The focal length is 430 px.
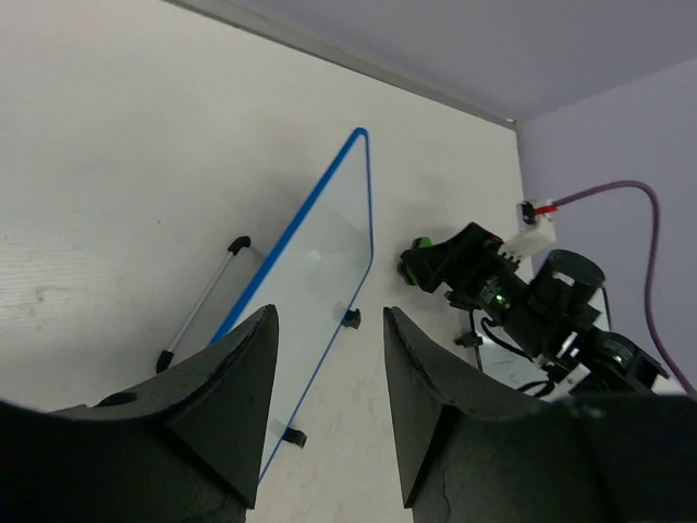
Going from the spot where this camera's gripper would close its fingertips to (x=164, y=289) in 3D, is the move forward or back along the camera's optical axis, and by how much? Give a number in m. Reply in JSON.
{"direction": "forward", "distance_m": 0.238}

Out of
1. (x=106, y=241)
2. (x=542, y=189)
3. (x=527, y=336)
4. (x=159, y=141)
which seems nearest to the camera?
(x=106, y=241)

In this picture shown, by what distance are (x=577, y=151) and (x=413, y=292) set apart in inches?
19.29

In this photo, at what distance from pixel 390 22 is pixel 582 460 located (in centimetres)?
61.2

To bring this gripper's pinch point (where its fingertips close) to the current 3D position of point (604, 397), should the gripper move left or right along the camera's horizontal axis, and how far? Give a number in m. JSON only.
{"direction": "right", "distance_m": 0.025}

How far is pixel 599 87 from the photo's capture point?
2.511 ft

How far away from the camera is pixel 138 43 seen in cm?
39.7

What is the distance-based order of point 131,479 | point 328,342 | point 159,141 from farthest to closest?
point 328,342 > point 159,141 > point 131,479

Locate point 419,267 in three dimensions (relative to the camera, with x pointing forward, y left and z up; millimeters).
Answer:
(558, -95, -1)

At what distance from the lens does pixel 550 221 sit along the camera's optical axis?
0.506m

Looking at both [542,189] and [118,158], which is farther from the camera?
[542,189]

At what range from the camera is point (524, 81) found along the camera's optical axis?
73.2cm

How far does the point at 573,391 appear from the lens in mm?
422

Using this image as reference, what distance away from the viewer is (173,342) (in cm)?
38.4

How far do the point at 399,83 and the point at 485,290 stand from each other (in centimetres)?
36.6

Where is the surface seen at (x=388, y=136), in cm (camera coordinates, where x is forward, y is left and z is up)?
(61.6, -6.0, 18.7)

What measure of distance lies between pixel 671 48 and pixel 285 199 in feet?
2.104

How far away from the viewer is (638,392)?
1.287ft

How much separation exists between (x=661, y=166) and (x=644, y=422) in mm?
883

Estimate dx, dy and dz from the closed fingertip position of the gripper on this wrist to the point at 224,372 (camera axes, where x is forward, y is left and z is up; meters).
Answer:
(-0.061, 0.020, -0.005)

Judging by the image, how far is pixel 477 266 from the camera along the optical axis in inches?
19.97

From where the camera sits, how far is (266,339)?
0.416ft

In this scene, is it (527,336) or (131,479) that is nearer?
(131,479)

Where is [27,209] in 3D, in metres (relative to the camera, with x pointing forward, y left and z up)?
(0.326, 0.246, 0.044)

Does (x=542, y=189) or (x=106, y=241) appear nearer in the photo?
(x=106, y=241)

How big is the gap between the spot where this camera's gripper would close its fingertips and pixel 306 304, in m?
0.258

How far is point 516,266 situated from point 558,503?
0.514 meters
